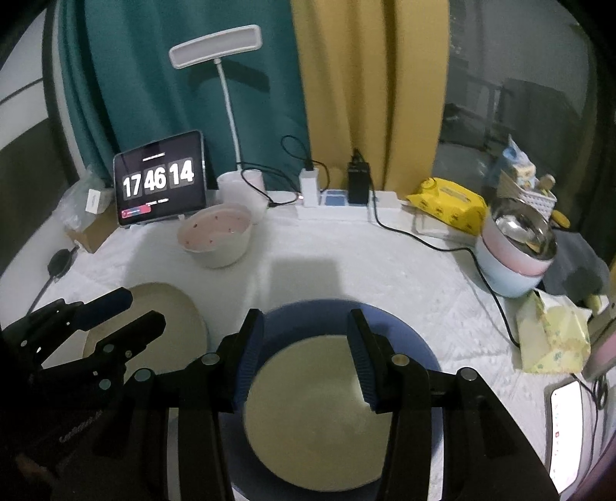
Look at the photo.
### which one is more distant the cream bowl near (319, 416) or the blue plate near (308, 320)
The blue plate.

### Check: pixel (436, 397) nearer than 5 inches to camera?
Yes.

### I need the actual distance from the blue plate near (308, 320) to the cream bowl near (319, 416), not the on-screen one.
Approx. 3.1 inches.

### pixel (247, 380) further than 1 inch from cam
Yes.

